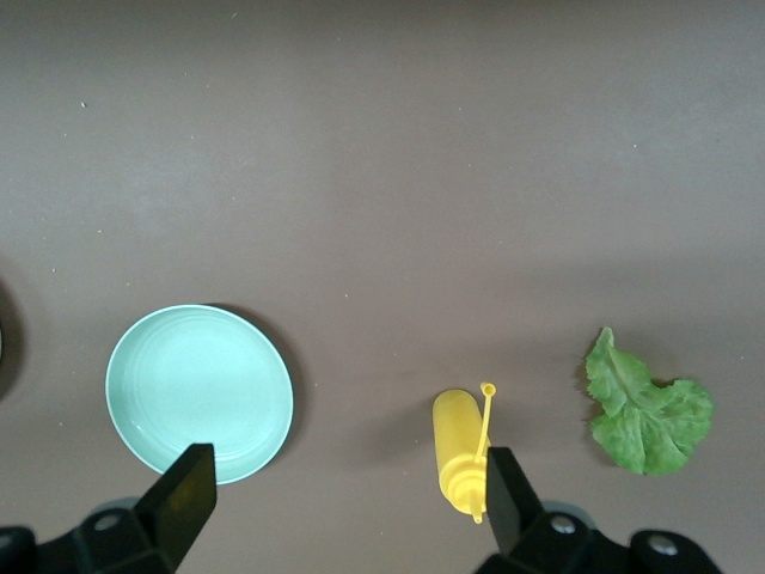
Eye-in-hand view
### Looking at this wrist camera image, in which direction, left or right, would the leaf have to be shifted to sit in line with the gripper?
left

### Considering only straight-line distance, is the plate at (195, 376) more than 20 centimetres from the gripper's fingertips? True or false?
true

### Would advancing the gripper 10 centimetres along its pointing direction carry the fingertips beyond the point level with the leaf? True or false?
false

